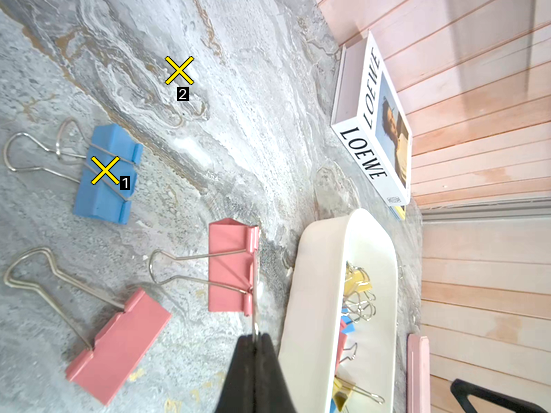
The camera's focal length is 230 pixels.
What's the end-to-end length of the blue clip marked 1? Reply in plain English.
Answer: It comes to about 5.0 cm.
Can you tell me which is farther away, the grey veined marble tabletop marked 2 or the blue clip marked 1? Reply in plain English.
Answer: The grey veined marble tabletop is deeper.
